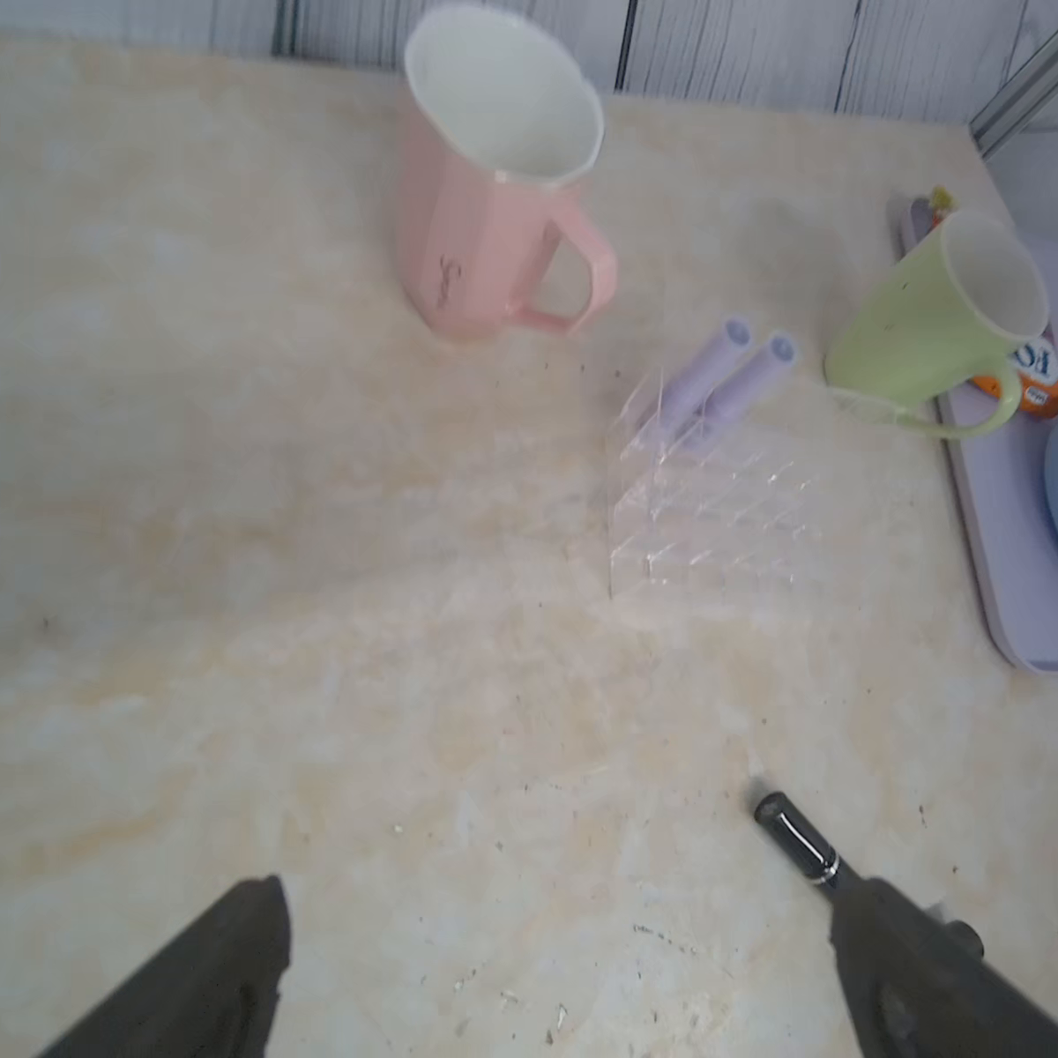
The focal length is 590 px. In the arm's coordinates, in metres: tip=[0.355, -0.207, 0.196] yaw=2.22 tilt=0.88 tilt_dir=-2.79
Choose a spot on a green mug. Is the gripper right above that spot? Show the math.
Green mug: at (955, 310)
Where the gripper would land: (402, 835)
Gap right in the picture ≈ 0.260 m
Gap up in the picture ≈ 0.245 m
Picture right, in the arm's axes = (cos(yaw), sin(yaw)) = (cos(2.22), sin(2.22)) = (-0.605, 0.797)
Picture up, in the arm's axes = (-sin(yaw), cos(yaw)) = (-0.797, -0.605)
Move = gap right * picture right + gap up * picture up = 0.260 * (-0.605, 0.797) + 0.245 * (-0.797, -0.605) = (-0.353, 0.059) m
Target = tip + move = (0.355, -0.207) + (-0.353, 0.059) = (0.002, -0.148) m
Length of the move = sqrt((-0.353)^2 + 0.059^2) = 0.358 m
Lined up (within 0.02 m)? 0.358 >= 0.02, so no
